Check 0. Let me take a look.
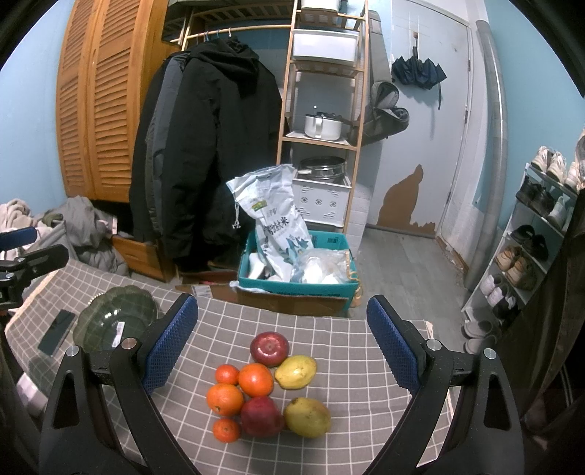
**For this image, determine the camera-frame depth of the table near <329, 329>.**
About 45.1 centimeters.

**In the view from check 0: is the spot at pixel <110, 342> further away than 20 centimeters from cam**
Yes

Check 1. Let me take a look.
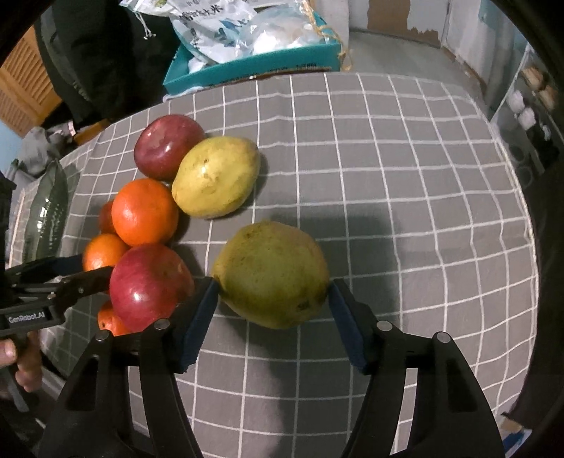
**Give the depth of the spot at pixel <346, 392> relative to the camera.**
12.1 centimeters, roughly.

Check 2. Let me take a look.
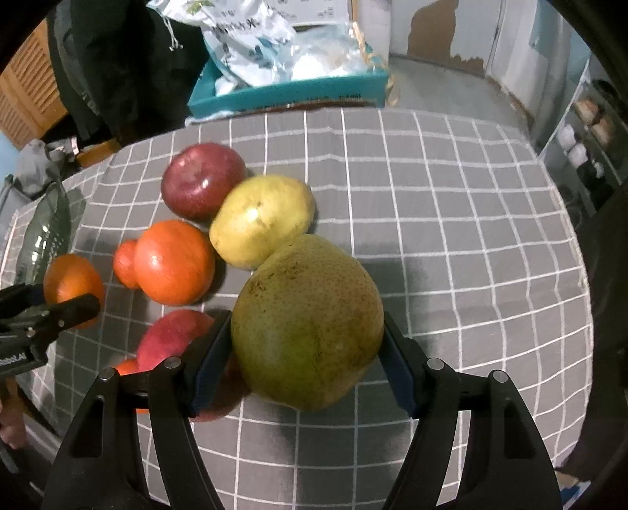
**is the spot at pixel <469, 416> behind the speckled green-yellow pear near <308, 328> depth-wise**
Yes

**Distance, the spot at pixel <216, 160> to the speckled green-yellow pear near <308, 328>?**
Around 14.6 centimeters.

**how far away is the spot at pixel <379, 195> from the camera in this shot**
That's 20.3 centimeters.

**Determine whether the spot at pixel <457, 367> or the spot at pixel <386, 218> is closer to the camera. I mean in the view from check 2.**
the spot at pixel <457, 367>

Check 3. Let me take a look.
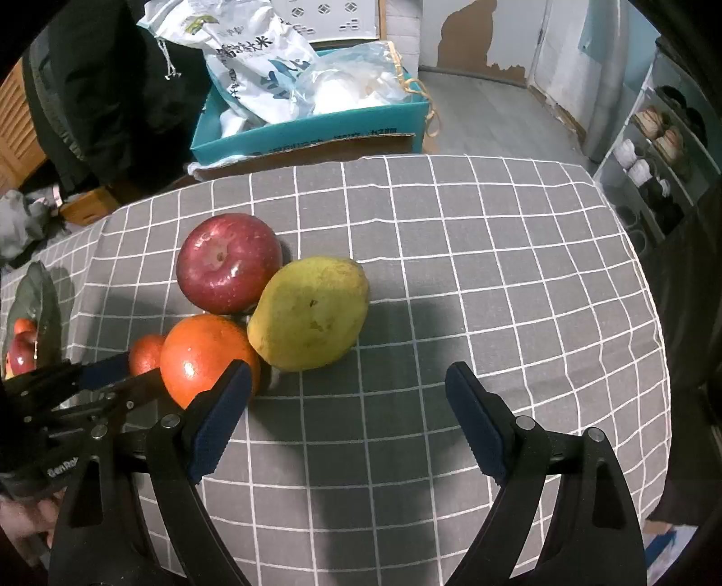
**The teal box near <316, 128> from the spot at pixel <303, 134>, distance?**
Roughly 2.0 centimeters.

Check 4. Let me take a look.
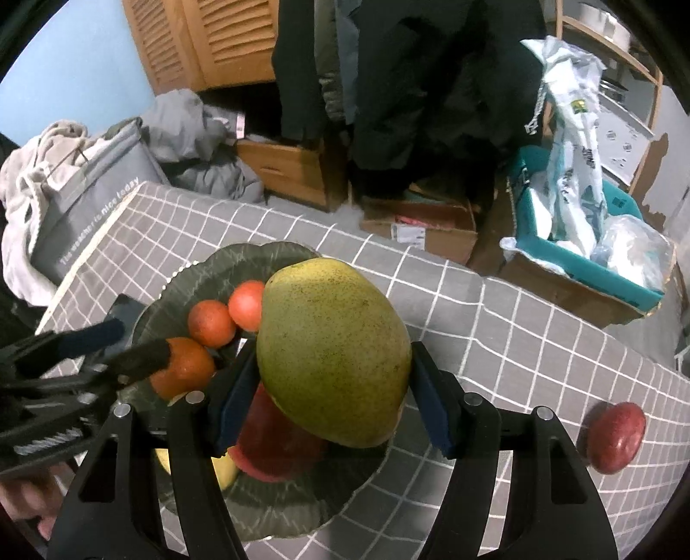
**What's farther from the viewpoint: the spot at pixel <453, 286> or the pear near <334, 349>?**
The farther one is the spot at pixel <453, 286>.

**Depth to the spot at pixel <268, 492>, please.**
About 15.6 centimeters from the camera.

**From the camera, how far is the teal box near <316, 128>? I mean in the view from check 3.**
32.6 centimeters.

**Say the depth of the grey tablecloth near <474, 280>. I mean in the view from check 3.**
Its depth is about 20.0 centimeters.

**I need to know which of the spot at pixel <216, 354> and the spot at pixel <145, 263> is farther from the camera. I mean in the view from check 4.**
That would be the spot at pixel <145, 263>.

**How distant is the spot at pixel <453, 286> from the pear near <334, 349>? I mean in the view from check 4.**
Looks like 16.9 centimeters.

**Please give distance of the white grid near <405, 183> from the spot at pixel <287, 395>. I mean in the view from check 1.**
~20.3 centimeters

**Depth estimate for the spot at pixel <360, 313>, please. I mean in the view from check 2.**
Maybe 8.4 centimeters.

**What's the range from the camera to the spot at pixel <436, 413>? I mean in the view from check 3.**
The depth is 16.6 centimeters.

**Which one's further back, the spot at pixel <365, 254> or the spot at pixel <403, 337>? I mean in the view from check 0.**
I'd go with the spot at pixel <365, 254>.

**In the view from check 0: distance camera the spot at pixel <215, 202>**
I'd say 74.7 centimeters.

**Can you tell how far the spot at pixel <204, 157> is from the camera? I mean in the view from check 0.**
Depth: 61.4 centimeters.

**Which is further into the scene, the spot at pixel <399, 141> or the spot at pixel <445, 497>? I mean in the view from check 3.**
The spot at pixel <399, 141>, I'd say.

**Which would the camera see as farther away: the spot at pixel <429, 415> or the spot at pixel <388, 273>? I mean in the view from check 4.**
That's the spot at pixel <388, 273>.

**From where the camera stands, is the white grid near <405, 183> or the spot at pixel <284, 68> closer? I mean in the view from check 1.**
The white grid near <405, 183>, it seems.

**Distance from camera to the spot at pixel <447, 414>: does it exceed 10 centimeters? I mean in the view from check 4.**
No

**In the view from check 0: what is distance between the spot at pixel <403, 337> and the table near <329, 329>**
It comes to 41.4 centimeters.

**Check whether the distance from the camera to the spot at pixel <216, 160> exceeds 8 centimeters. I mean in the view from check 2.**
Yes

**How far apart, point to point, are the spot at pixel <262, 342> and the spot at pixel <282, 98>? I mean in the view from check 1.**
Just about 23.7 centimeters.

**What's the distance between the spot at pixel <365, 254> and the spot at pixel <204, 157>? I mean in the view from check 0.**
Around 115.8 centimeters.

